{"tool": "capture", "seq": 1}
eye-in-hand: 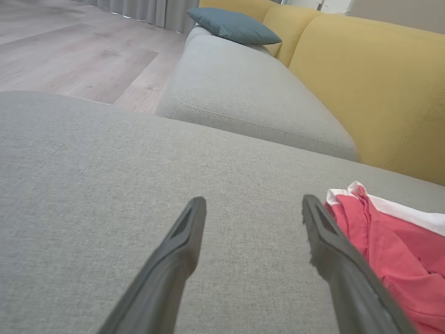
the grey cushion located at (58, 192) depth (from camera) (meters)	0.226
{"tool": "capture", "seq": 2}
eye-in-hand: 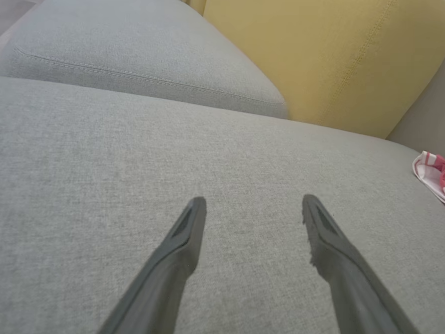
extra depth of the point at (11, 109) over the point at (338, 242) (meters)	0.130
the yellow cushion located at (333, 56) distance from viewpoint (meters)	0.538
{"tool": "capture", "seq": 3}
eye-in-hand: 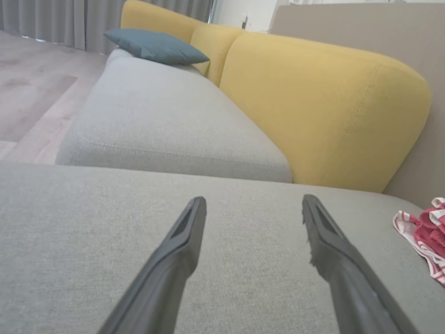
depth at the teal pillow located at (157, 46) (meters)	1.515
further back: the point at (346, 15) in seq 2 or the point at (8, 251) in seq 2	point at (346, 15) in seq 2
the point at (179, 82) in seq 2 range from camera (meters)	0.474
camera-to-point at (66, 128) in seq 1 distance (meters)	0.317
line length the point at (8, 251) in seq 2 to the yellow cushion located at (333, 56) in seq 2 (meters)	0.616
